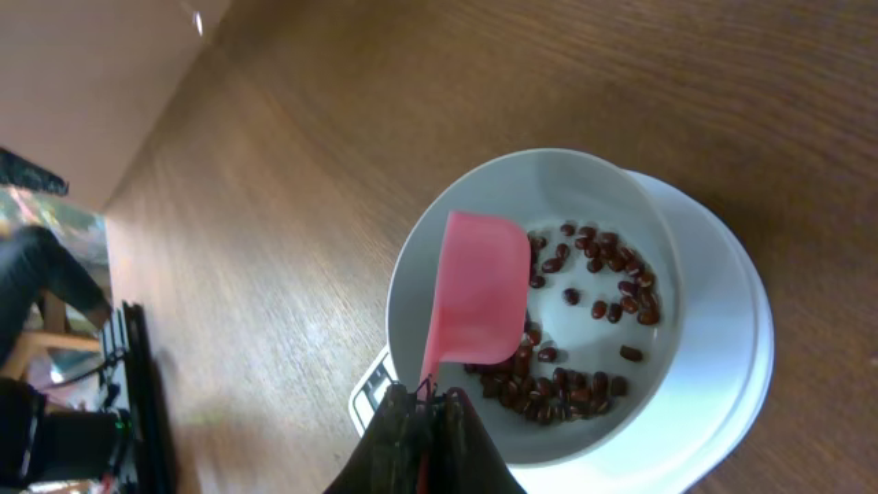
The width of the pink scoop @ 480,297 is 0.9 inches.
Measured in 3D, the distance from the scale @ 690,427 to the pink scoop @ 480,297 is 4.4 inches.
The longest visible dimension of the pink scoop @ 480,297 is 1.5 inches.
